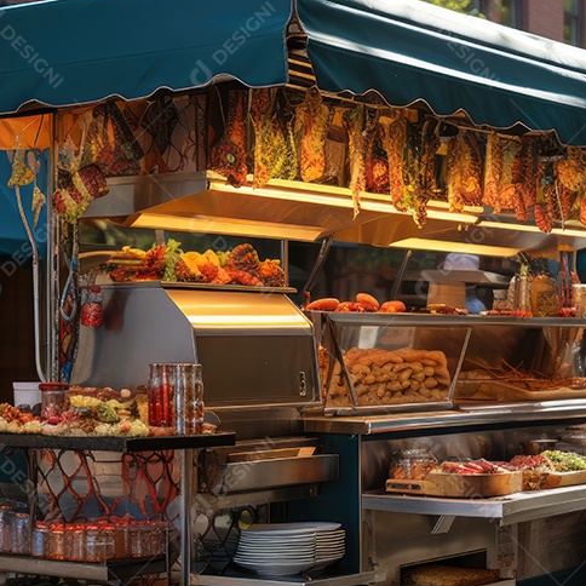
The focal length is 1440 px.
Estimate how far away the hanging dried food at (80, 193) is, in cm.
754.3
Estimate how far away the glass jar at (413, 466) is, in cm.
721.5
